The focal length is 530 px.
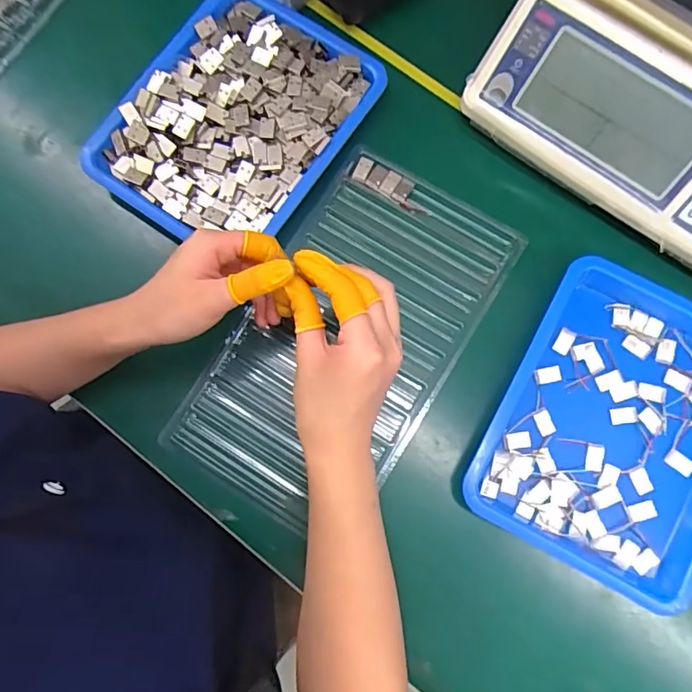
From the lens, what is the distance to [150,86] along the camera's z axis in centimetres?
44.4

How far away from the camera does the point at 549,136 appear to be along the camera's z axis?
417 millimetres

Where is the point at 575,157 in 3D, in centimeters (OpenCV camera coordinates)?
(18.0, -14.8, 41.3)

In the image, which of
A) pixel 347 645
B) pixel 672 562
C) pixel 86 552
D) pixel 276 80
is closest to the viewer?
pixel 86 552

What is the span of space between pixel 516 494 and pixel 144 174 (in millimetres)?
389

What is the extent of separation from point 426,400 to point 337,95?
0.261 m

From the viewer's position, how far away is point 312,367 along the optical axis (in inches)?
13.18

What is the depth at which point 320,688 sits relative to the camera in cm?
34.1

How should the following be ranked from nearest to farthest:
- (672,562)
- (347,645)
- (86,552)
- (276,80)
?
(86,552) < (347,645) < (672,562) < (276,80)

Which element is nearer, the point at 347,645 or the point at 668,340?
the point at 347,645

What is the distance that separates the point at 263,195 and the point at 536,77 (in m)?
0.233

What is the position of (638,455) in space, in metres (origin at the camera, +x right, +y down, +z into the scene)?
(0.222, 0.084, 0.401)

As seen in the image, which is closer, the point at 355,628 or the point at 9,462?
the point at 9,462

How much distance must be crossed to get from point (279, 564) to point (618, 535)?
0.833ft

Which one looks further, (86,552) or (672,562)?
(672,562)

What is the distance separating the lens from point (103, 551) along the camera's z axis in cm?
27.5

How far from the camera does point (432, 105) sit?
466 millimetres

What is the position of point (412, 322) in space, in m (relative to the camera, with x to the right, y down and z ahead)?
(0.054, -0.019, 0.426)

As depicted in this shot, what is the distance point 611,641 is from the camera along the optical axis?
1.401 ft

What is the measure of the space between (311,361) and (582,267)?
231mm

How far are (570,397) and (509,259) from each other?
0.121 metres

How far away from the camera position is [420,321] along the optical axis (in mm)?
427

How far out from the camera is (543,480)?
39.8cm
